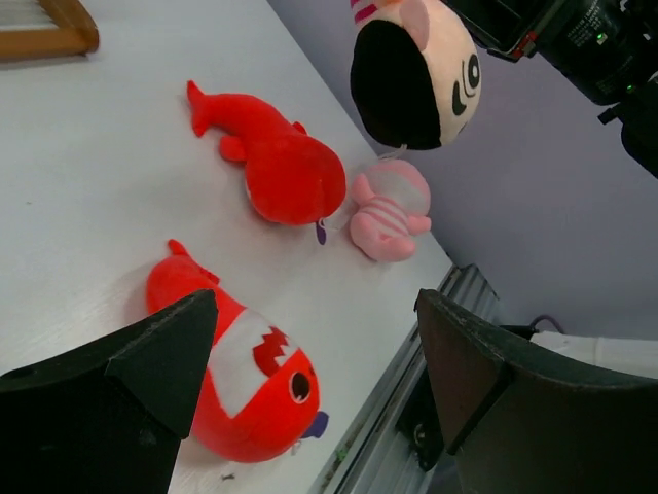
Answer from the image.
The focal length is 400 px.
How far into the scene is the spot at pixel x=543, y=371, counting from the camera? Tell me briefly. About 7.3 centimeters.
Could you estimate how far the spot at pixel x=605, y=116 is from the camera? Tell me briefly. Close to 33.9 centimeters.
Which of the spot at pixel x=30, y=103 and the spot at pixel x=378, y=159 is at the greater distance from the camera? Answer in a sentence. The spot at pixel x=378, y=159 is deeper.
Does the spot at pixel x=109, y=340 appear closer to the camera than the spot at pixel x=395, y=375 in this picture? yes
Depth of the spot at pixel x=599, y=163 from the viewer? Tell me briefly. 60.3 centimeters from the camera.
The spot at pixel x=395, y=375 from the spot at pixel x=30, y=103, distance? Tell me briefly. ~49.2 centimeters
